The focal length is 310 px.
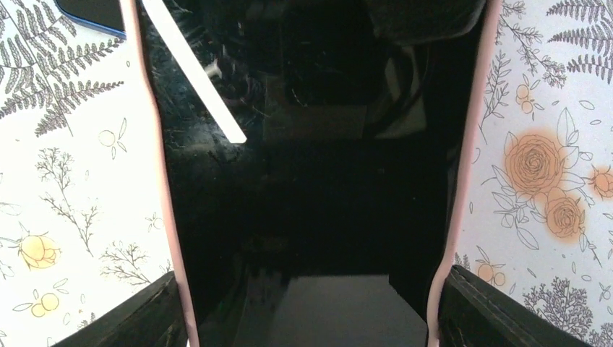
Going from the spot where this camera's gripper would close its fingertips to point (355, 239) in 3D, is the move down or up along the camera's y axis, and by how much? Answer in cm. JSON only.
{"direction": "up", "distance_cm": 1.8}

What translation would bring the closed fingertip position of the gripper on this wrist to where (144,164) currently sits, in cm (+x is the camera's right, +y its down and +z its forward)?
(-8.8, -4.0, 6.8)

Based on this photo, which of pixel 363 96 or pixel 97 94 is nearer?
pixel 363 96

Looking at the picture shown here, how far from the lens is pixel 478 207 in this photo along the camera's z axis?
0.637 feet

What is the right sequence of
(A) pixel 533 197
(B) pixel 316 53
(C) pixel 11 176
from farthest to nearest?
1. (A) pixel 533 197
2. (C) pixel 11 176
3. (B) pixel 316 53

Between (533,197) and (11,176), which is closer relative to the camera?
(11,176)

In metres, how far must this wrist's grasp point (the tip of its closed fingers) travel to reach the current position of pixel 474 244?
0.14

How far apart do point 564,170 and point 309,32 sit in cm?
21.7

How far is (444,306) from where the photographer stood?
89 millimetres

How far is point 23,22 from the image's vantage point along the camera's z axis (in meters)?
0.15

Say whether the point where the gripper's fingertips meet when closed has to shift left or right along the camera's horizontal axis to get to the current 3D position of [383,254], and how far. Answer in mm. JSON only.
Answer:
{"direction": "right", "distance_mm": 18}

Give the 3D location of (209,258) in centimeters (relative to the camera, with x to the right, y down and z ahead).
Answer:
(-2.6, 2.1, 8.1)

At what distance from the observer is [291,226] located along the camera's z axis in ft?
0.26

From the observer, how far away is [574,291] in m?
0.20

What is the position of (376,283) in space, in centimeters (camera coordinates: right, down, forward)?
(1.8, 2.9, 8.2)

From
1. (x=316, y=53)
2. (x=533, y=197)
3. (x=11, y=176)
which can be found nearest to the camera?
(x=316, y=53)

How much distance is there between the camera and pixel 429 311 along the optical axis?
84mm

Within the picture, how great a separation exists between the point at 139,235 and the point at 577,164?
27.6 cm

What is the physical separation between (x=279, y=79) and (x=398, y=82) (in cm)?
2.9

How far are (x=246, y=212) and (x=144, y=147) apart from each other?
0.11 meters

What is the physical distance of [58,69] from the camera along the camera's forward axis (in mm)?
157

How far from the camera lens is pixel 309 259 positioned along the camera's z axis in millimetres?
81

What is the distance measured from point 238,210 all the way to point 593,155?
0.815ft

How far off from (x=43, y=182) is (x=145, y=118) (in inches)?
2.34

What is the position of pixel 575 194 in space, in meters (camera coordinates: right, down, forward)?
(0.179, 0.012, 0.206)

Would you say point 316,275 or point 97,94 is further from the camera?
point 97,94

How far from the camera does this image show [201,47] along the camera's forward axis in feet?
0.24
